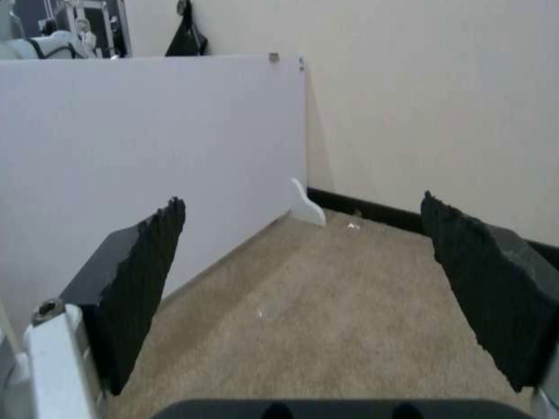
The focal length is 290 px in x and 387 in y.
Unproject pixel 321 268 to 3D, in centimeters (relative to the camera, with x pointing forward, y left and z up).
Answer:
(76.8, -11.0, -11.6)

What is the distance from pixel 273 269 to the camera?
2.557 feet

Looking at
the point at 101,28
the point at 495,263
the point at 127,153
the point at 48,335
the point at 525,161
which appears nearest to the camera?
the point at 48,335

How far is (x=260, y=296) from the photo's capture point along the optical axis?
2.270ft

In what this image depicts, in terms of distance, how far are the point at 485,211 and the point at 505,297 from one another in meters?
0.840

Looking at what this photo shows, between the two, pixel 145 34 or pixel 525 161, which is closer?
pixel 525 161

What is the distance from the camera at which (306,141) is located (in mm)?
1056

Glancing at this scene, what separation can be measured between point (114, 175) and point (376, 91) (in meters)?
0.710

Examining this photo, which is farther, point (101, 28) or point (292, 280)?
point (101, 28)

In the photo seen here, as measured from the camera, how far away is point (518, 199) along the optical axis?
0.719 meters

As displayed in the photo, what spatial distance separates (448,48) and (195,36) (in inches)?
38.88

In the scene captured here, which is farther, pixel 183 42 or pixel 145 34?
pixel 145 34

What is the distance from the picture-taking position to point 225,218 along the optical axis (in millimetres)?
787

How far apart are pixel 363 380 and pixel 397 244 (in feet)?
1.399

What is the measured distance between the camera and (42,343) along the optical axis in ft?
0.204

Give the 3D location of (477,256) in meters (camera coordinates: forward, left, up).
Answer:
(0.093, -0.064, -0.011)

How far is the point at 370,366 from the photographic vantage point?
519 millimetres

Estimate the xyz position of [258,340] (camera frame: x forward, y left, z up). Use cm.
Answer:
(58.1, 4.1, -19.6)

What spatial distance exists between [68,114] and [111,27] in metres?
1.907

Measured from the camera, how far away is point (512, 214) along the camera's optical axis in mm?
734

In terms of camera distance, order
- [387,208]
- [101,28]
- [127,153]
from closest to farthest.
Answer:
[127,153], [387,208], [101,28]

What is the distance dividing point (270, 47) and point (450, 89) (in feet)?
1.985

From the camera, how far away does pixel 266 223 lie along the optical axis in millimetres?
934
